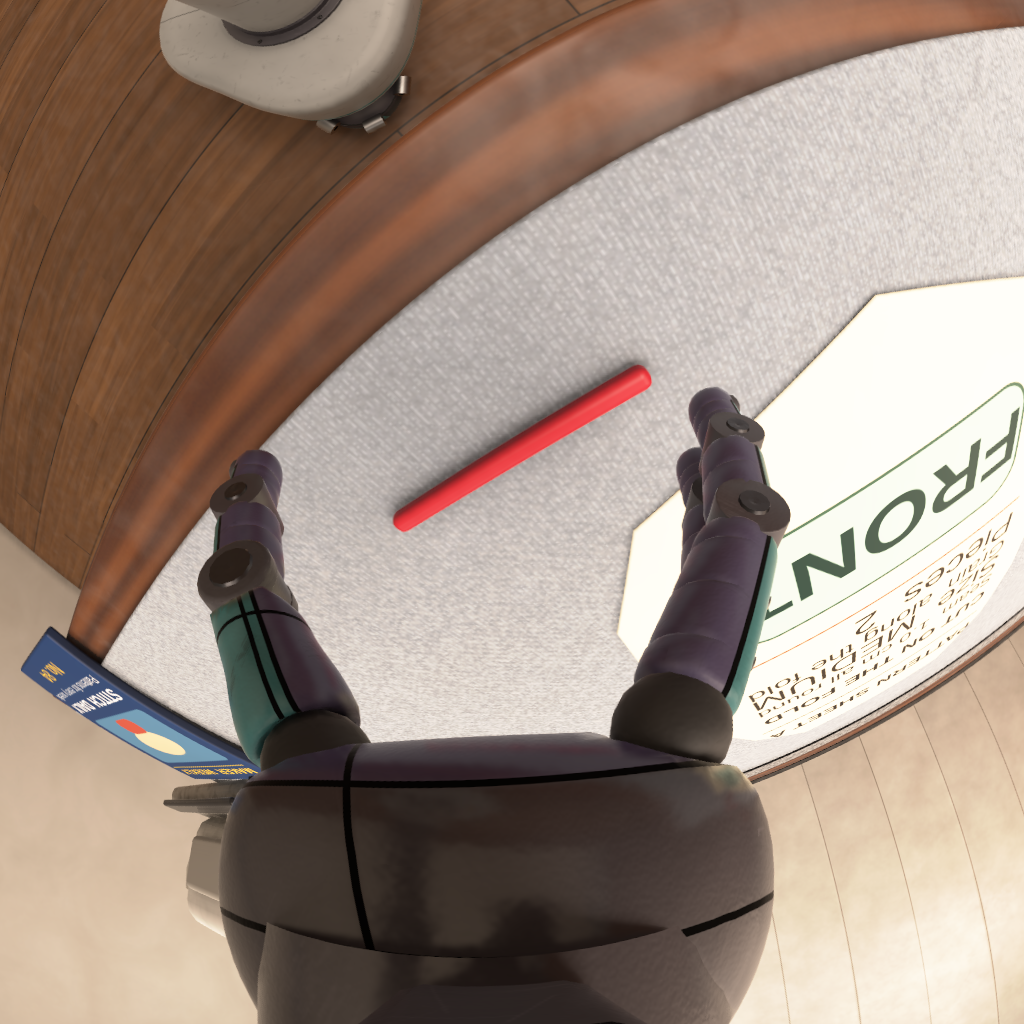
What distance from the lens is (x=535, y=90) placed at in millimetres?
105

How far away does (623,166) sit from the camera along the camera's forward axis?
0.388 feet

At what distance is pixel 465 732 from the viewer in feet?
1.297

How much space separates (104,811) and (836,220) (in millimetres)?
2343

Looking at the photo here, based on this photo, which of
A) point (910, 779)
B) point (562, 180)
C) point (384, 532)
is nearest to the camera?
point (562, 180)

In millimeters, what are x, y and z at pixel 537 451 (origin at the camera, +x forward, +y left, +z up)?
(183, -10, 24)

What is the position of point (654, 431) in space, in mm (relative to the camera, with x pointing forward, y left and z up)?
(190, -62, 35)

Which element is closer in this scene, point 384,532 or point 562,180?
point 562,180

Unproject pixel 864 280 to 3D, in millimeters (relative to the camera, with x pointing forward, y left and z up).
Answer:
(139, -152, 100)

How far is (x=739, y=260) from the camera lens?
139 millimetres

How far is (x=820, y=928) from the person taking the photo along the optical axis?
102.0cm

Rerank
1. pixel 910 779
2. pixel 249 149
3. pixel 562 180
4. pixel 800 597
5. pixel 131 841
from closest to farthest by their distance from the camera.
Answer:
1. pixel 562 180
2. pixel 800 597
3. pixel 249 149
4. pixel 131 841
5. pixel 910 779

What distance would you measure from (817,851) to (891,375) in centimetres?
219.8

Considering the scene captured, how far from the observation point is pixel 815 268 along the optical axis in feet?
0.454

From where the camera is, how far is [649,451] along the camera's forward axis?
0.646 feet

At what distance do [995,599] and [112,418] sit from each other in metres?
1.902

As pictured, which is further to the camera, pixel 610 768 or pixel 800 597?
pixel 800 597

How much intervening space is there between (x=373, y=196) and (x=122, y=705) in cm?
56.6

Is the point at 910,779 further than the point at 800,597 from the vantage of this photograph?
Yes

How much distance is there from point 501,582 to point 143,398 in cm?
119.5

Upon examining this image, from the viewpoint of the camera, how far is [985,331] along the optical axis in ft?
0.469

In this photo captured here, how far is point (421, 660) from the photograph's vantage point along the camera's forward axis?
30.2cm

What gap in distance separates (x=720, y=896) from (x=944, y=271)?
0.265 metres
